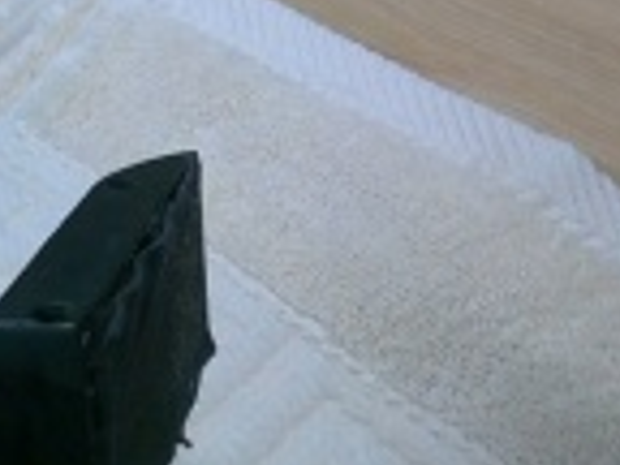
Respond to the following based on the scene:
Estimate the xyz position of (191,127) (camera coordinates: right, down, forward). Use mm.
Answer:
(-23, -21, 184)

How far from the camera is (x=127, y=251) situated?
79mm

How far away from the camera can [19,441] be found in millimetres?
71

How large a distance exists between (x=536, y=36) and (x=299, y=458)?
5.34 inches

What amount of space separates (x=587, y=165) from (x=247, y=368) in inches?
2.63

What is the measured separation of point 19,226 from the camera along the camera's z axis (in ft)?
0.584

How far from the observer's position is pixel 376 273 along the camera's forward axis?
15.8 centimetres

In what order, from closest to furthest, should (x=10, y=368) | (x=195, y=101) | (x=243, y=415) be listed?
(x=10, y=368)
(x=243, y=415)
(x=195, y=101)

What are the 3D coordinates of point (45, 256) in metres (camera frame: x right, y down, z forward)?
(-0.021, 0.002, 0.078)

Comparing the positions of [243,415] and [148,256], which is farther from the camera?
[243,415]

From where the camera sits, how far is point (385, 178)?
0.165 metres

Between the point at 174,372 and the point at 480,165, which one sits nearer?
the point at 174,372

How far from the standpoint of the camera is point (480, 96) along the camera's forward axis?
225 mm

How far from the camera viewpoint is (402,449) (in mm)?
144

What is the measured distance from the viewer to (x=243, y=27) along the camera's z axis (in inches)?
7.50

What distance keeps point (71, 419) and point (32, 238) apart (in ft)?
0.367

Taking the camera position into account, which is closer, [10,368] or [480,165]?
[10,368]

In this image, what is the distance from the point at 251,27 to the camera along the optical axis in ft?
0.623

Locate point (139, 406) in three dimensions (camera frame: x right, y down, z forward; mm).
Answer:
(-13, 14, 78)

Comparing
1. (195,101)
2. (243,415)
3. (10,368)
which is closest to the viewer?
(10,368)

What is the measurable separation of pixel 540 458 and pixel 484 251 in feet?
0.112

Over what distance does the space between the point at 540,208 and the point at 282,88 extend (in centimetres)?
5.6
